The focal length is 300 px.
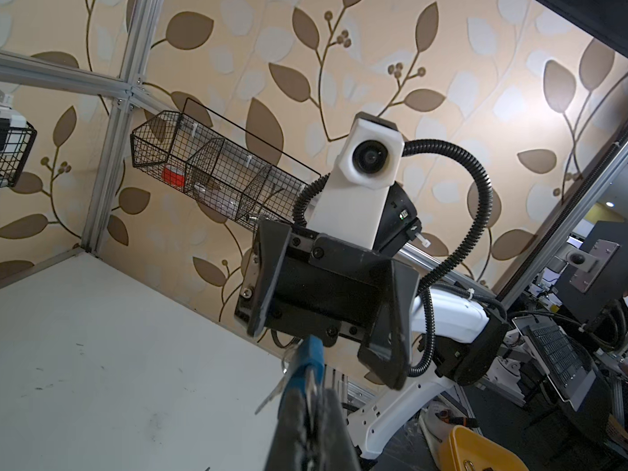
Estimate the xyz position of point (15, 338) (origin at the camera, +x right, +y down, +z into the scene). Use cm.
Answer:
(-54.4, 17.6, 53.8)

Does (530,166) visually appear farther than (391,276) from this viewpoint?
Yes

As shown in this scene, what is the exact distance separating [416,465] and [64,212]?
1037mm

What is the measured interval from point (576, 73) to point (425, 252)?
45.6cm

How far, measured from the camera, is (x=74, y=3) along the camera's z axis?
0.530 meters

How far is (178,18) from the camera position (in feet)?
2.215

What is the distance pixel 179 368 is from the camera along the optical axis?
2.114 ft

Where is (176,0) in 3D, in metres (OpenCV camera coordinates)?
(-0.307, -0.491, 0.666)

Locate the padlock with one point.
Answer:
[306, 358]

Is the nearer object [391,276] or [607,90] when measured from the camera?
[391,276]

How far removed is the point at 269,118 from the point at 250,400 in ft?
1.992

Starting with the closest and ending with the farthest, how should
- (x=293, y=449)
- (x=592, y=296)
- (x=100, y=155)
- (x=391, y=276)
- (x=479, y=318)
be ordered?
(x=293, y=449) < (x=391, y=276) < (x=479, y=318) < (x=592, y=296) < (x=100, y=155)

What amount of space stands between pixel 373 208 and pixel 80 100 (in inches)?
28.27

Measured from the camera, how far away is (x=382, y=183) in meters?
0.195

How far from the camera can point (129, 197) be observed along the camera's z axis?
0.815 metres

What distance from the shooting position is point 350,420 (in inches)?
21.03

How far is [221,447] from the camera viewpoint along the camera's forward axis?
1.815 feet

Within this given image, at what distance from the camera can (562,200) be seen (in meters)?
0.678
